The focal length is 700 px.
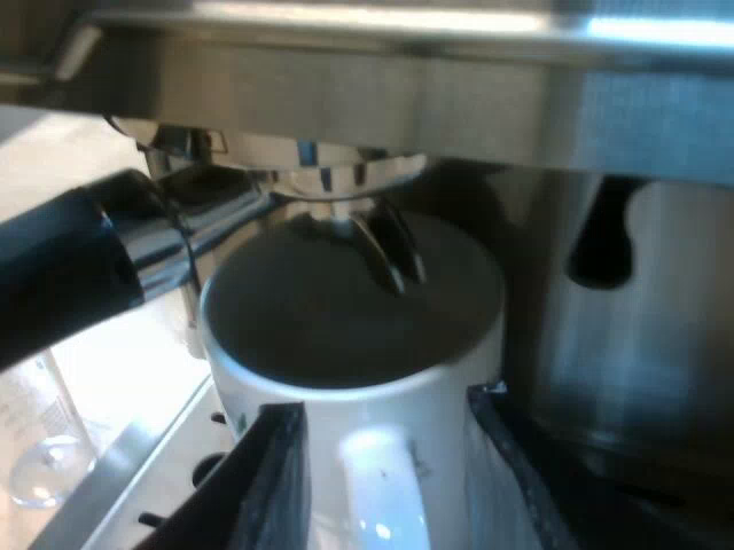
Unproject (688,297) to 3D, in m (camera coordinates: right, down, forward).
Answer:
(0.091, 0.003, 0.206)

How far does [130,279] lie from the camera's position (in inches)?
5.33

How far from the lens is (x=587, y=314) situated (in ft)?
0.732

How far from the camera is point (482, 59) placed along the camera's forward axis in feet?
0.254

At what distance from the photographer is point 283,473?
105 millimetres

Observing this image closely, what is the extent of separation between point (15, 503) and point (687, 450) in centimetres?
28.3

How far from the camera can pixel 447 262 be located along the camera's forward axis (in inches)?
7.62

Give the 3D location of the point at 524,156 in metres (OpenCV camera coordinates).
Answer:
(0.017, -0.015, 0.083)

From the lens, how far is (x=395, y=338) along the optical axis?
17.4 cm

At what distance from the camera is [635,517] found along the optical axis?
91 millimetres

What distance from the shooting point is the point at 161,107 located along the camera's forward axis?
0.320ft

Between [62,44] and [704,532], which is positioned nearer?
[62,44]

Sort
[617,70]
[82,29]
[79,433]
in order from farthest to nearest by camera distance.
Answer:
1. [79,433]
2. [82,29]
3. [617,70]

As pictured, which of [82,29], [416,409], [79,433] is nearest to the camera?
[82,29]

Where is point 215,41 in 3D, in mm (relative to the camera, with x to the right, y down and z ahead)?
(-20, -31, 88)

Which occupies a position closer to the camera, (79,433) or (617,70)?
(617,70)

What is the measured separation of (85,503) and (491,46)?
0.788 ft

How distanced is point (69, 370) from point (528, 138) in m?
0.359

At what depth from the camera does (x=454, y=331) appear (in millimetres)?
174

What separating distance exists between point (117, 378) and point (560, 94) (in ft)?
1.113

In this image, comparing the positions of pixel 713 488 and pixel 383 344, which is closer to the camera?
pixel 383 344

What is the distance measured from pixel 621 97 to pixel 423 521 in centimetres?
10.6

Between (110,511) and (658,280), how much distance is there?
200 mm
